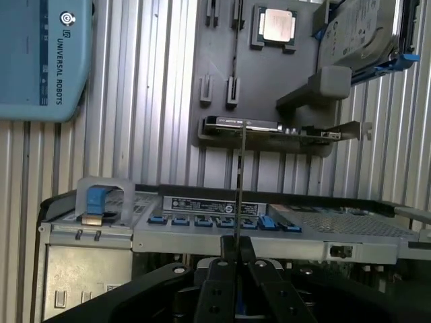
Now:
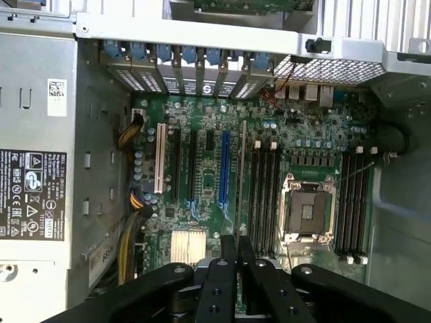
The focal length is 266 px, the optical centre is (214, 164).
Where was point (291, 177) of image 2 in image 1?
hidden
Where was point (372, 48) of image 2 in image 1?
[387, 251]
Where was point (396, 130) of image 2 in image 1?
hidden
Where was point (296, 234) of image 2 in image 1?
out of view
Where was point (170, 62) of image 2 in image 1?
hidden
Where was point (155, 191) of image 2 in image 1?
hidden
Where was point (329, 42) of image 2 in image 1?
[351, 247]
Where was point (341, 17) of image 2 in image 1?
hidden
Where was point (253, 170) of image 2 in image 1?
hidden
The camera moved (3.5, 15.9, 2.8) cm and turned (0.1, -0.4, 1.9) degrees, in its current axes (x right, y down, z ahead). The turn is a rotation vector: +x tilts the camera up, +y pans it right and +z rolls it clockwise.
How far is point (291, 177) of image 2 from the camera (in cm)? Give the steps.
Same point in image 1: hidden, so can't triangulate
Depth by eye ~ 35.1 cm
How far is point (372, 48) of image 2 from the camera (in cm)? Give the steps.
Same point in image 1: (387, 251)
Lens distortion: small
Corrected for the turn = (387, 251) rotated by (-0.1, 0.4, -1.9) degrees = (393, 246)
Parallax in y = 246 - 48 = 198 px
Pixels from centre = 246 - 164 = 82 px
Depth = (focal length * move down - pixels from centre * move ahead) / parallax = (266 * 15.9 - 82 * 2.8) / 198 = (4229.4 - 229.6) / 198 = 3999.8 / 198 = 20.2 cm
